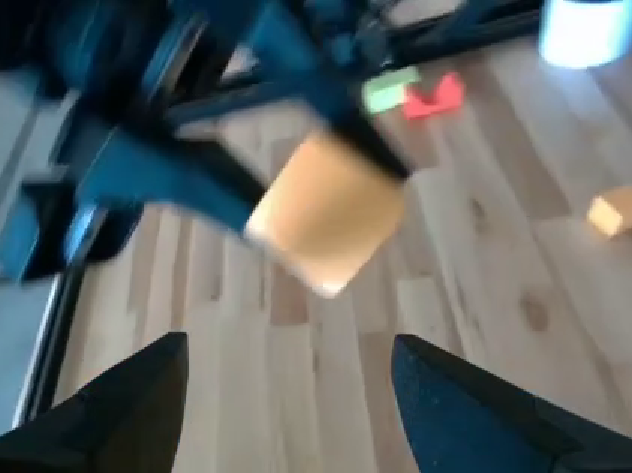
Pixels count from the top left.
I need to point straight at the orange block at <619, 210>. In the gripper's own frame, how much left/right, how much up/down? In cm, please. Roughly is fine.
Go 31 cm right and 4 cm down.
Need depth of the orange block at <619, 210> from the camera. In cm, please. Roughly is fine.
Close to 42 cm.
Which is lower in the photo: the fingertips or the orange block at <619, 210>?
In the photo, the fingertips appear lower than the orange block at <619, 210>.
